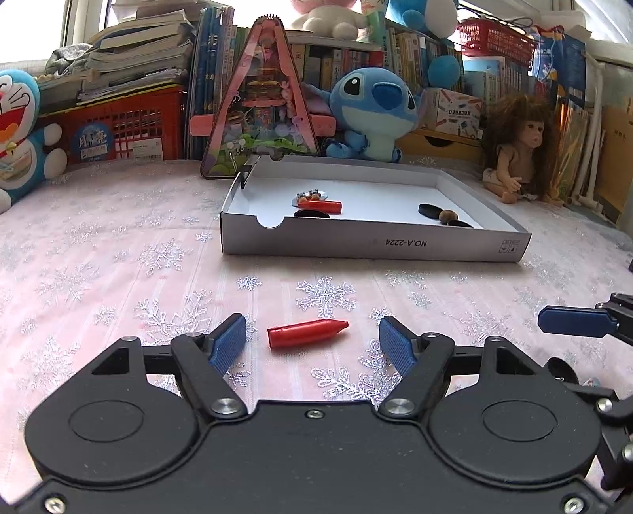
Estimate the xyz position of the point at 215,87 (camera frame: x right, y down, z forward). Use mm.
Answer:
(-172, -281, 440)

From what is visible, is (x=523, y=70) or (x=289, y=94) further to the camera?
(x=523, y=70)

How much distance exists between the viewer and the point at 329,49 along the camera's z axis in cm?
47.4

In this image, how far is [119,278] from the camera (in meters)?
0.186

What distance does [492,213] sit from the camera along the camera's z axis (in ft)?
1.029

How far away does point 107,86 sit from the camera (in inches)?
14.21

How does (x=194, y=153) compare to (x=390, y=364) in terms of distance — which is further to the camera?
(x=194, y=153)

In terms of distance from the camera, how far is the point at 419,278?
221 millimetres

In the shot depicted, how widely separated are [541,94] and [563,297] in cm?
66.3

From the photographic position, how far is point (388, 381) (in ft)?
0.455

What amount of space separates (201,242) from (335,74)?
1.449 ft

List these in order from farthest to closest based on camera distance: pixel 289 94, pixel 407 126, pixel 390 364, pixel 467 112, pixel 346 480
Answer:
pixel 467 112 → pixel 407 126 → pixel 289 94 → pixel 390 364 → pixel 346 480

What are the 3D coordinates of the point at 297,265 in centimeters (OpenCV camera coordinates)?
(-1.3, 1.3, 22.3)

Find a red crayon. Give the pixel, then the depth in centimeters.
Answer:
(306, 333), 15.6 centimeters

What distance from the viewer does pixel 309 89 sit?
45.7cm

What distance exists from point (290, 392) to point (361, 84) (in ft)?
1.376

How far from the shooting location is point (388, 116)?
406 millimetres

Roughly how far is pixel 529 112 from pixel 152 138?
71.1 centimetres
